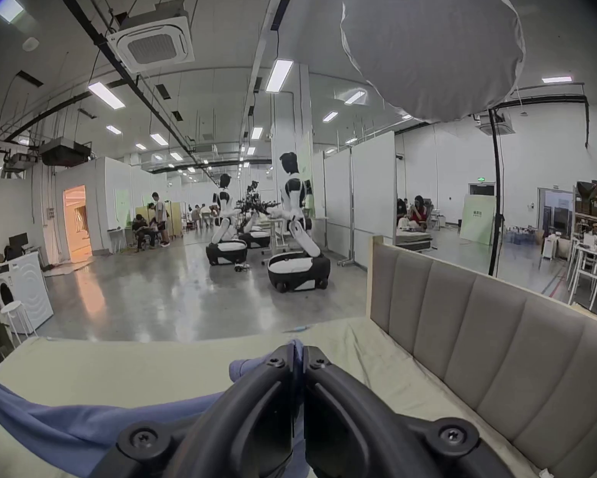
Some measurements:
How far back from the lens is the spot at pixel (231, 200) in feet? No need to be exact. Answer: About 12 ft
How far back from the lens is the spot at pixel (347, 204) in feet? No need to be exact. Answer: About 11 ft
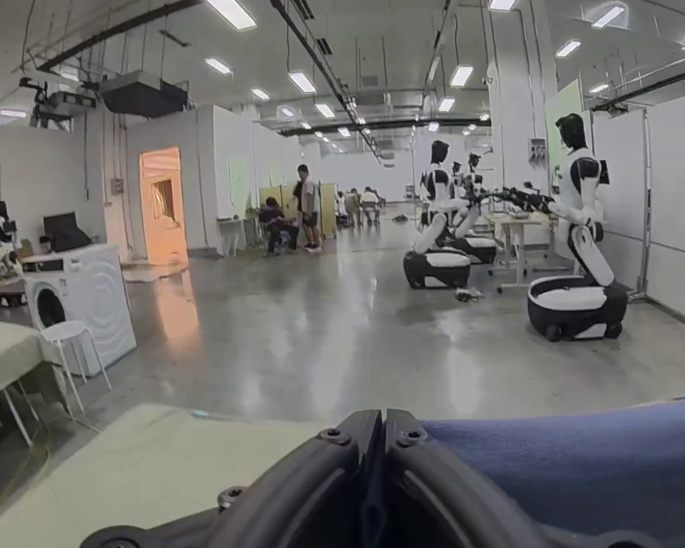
How far back from the lens is the spot at pixel (484, 397) in feet? No need to be exact. Answer: About 5 ft
How far back from the lens is the spot at pixel (151, 330) in feet? No need to be exact. Answer: About 10 ft
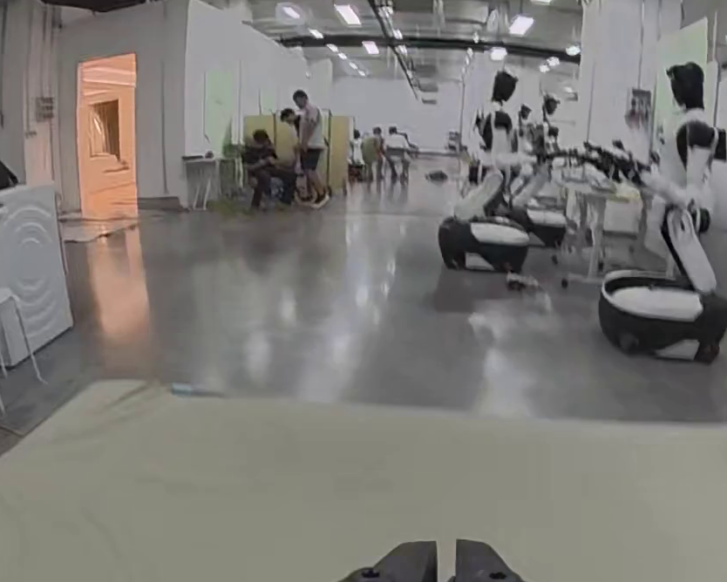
How far back from the lens is the spot at pixel (44, 206) in feet? No need to be exact. Answer: About 8 ft
How far back from the lens is the spot at pixel (713, 217) in feet? No need to be exact. Answer: About 11 ft
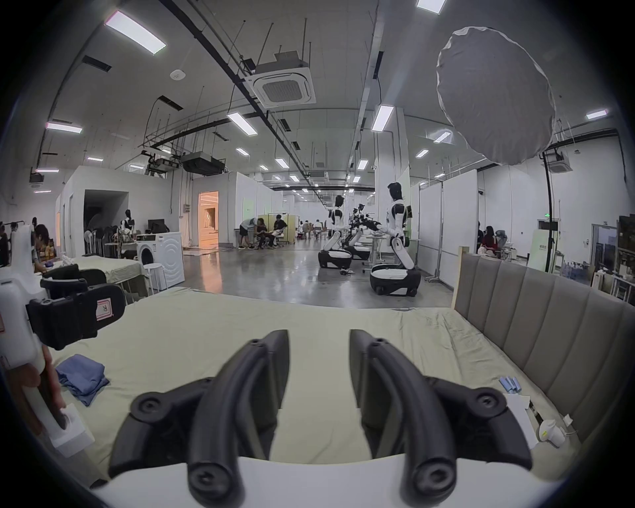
How far back from the lens is the spot at pixel (261, 204) in feet? No need to be exact. Answer: About 27 ft
How far back from the lens is the spot at pixel (266, 100) in feet? No need to be exact. Answer: About 9 ft
